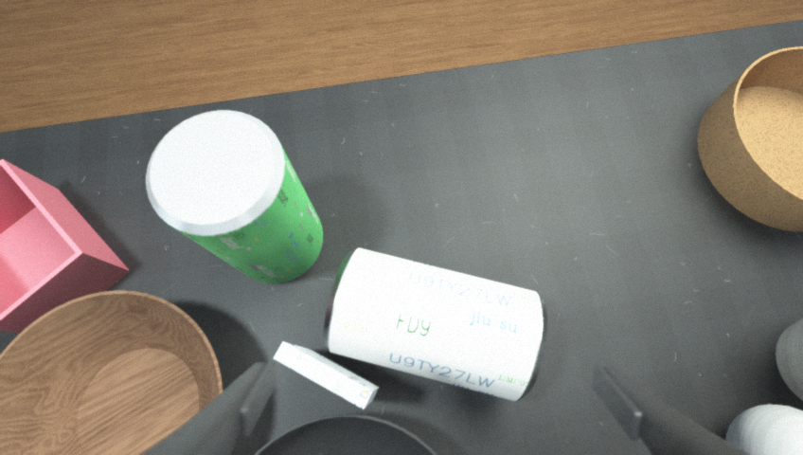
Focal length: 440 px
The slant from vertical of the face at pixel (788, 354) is 17 deg.
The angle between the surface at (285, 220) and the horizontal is 90 deg.
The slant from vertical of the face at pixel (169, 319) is 33 deg.
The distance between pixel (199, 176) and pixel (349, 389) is 12.6 cm.
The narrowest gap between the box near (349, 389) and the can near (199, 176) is 4.9 cm.
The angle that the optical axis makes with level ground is 72 deg.
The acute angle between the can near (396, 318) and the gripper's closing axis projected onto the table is 14 deg.
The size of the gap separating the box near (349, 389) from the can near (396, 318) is 0.6 cm.
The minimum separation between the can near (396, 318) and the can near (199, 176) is 2.8 cm.
